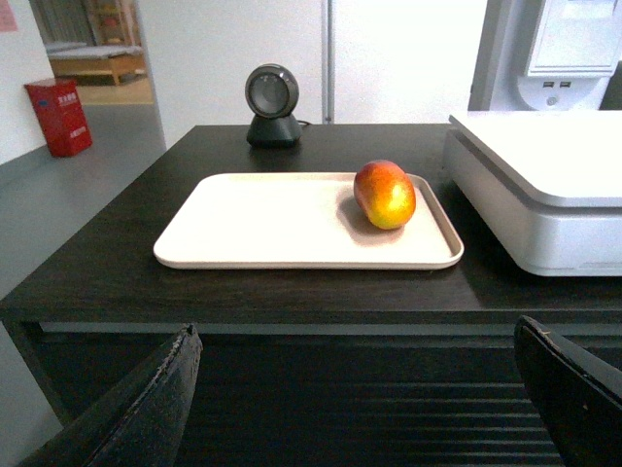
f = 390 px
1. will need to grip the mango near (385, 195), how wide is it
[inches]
2.4
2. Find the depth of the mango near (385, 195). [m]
0.403
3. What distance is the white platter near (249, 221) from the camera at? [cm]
45.4
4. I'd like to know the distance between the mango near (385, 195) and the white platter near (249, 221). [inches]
6.3
